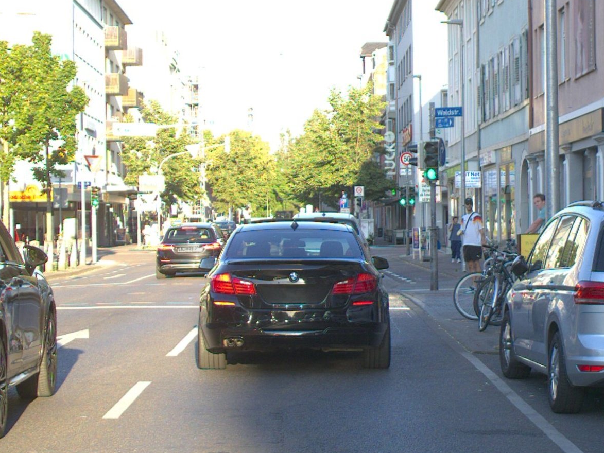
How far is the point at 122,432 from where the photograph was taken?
12.5m

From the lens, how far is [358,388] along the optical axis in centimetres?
1558

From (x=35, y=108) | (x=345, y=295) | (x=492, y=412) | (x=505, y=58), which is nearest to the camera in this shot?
(x=492, y=412)

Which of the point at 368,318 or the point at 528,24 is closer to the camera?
the point at 368,318

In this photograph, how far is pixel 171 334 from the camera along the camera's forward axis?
2269 cm

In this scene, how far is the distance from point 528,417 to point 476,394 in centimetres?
168

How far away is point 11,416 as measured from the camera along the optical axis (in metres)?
11.9

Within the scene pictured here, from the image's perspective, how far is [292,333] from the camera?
53.2 feet

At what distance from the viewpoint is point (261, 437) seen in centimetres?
1220

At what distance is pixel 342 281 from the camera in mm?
16174

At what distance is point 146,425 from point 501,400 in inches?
131

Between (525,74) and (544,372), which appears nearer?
(544,372)

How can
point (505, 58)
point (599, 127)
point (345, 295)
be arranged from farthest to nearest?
point (505, 58), point (599, 127), point (345, 295)

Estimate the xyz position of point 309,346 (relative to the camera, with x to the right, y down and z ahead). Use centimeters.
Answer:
(6, 111, 1631)

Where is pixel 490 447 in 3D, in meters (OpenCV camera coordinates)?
(1.26, 1.46, 11.73)

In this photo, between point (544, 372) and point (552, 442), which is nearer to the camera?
point (552, 442)

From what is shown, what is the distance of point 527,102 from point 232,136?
22.0 m

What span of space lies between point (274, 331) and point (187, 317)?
1050 cm

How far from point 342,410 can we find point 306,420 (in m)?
0.65

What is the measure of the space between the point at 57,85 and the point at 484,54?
20640 millimetres

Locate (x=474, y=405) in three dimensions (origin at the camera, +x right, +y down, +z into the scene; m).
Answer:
(1.41, 1.45, 14.32)

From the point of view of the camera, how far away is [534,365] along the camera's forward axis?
15795mm

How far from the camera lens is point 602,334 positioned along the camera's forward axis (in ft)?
42.7
